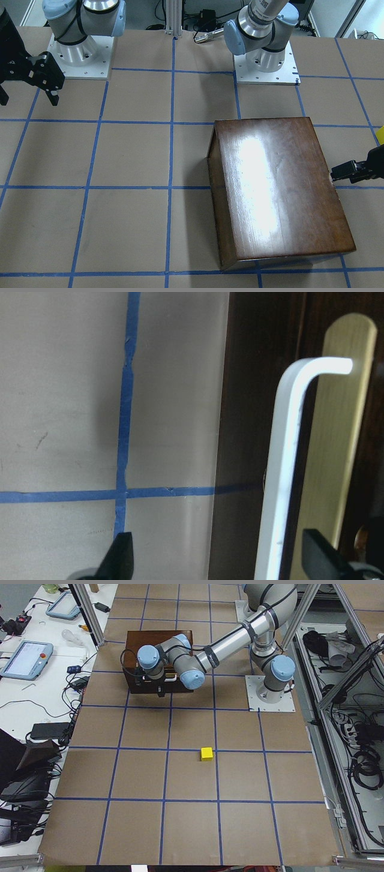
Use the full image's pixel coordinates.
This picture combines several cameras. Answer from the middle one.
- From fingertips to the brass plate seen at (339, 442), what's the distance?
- Approx. 8.4 cm
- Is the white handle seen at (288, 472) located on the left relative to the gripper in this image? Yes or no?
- No
